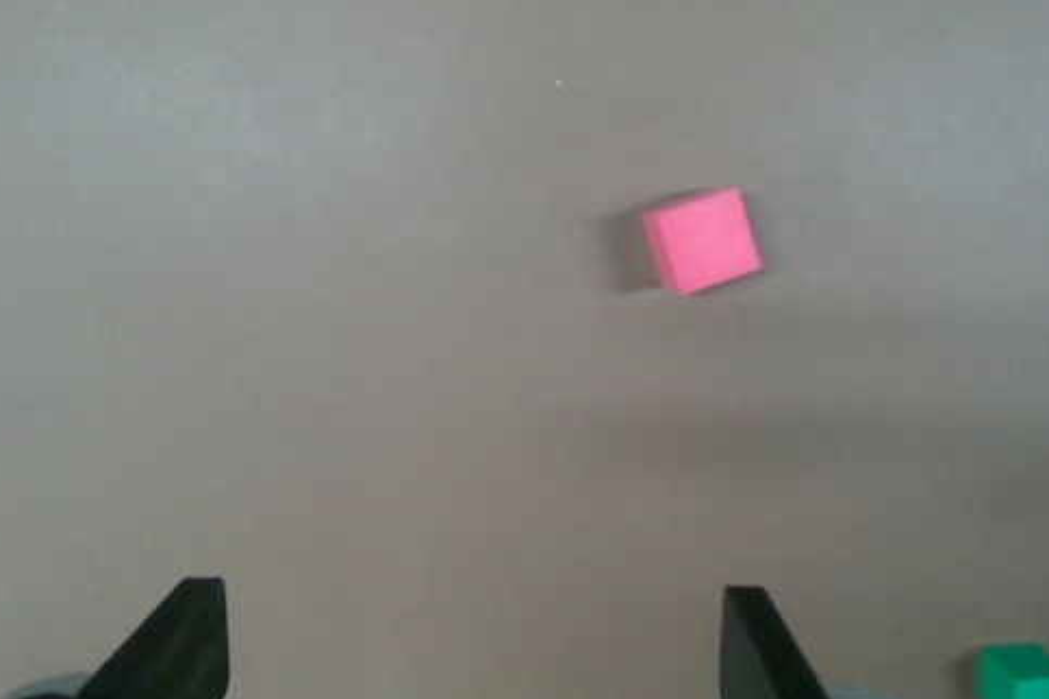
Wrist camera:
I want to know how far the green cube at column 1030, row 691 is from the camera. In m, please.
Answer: 0.650 meters
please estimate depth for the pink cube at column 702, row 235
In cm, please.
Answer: 58.1 centimeters
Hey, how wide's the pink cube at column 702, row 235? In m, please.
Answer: 0.068 meters
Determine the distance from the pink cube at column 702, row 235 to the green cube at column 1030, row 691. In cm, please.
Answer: 44.7 centimeters
